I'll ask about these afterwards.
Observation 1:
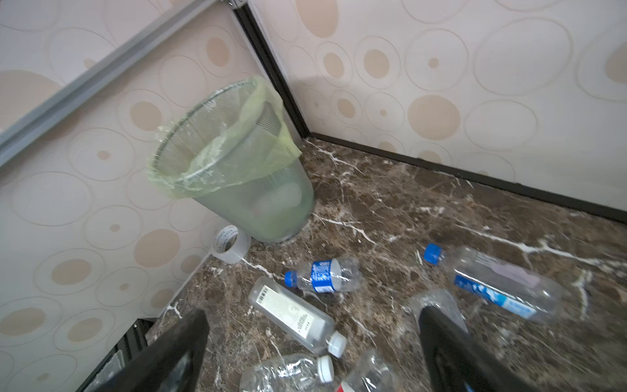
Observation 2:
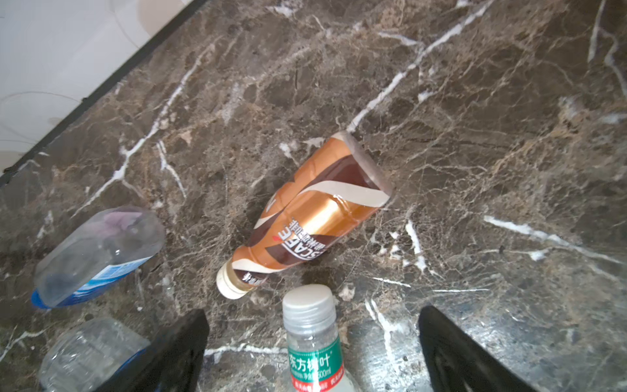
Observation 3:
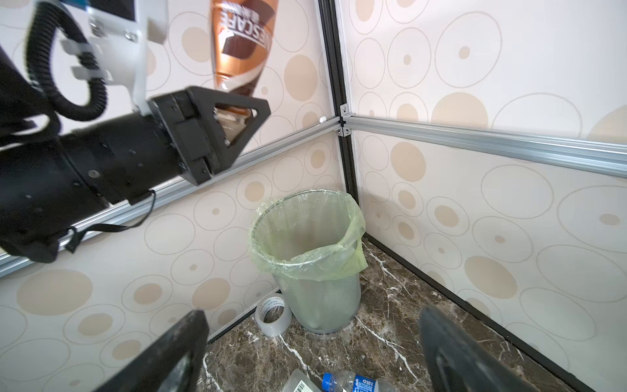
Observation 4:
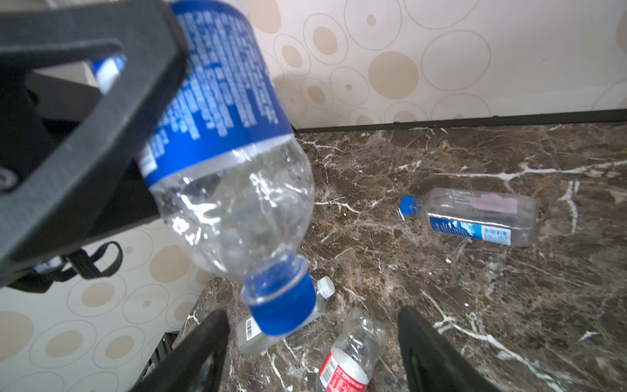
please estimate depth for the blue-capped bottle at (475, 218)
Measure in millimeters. 285
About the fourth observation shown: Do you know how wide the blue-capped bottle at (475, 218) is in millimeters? 60
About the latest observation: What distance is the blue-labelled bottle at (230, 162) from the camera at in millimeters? 71
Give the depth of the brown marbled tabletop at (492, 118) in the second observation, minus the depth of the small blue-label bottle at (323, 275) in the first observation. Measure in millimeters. -240
